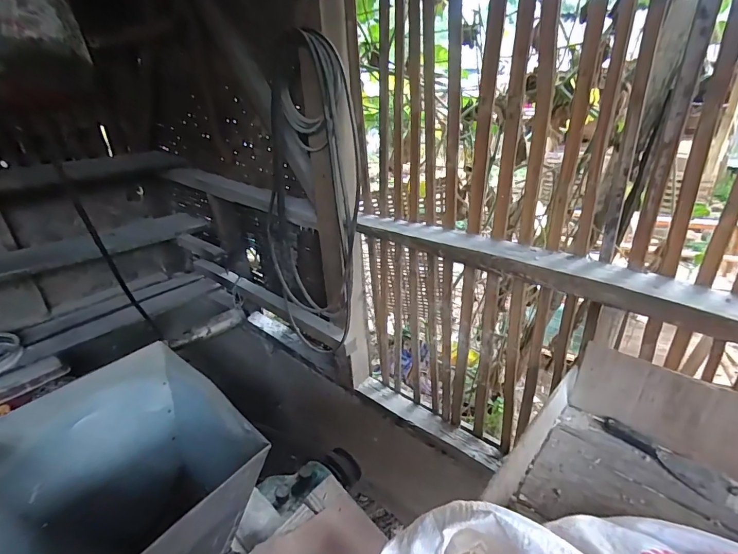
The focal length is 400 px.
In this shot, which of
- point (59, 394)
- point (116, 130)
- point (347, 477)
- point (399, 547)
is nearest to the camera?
point (399, 547)

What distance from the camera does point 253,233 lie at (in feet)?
5.23

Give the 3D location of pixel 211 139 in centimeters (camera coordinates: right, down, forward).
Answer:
(-55.5, -48.3, 140.5)

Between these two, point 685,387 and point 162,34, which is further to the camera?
point 162,34

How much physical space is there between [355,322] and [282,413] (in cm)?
83.2

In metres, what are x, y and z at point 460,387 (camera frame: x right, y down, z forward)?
(0.269, 0.324, 1.170)

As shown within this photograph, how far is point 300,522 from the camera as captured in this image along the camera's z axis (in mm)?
549

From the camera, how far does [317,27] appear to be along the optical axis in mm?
873

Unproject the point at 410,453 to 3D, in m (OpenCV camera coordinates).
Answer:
(0.135, 0.575, 1.302)

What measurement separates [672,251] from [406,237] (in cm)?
51.9

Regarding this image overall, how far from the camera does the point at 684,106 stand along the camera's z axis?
60.2 cm

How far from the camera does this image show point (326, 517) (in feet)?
1.84

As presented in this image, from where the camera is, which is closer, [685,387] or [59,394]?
[59,394]

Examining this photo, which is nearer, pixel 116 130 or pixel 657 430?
pixel 657 430

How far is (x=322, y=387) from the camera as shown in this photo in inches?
60.87

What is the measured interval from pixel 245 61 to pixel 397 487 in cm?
142.1

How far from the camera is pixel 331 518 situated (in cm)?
56.1

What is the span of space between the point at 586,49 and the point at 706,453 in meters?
0.71

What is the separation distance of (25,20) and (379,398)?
123.5cm

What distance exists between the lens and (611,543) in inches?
20.11

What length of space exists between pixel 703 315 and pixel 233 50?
48.02 inches

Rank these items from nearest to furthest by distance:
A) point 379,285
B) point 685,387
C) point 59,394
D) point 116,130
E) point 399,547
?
point 399,547 → point 59,394 → point 685,387 → point 379,285 → point 116,130

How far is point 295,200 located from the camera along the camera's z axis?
4.071 ft
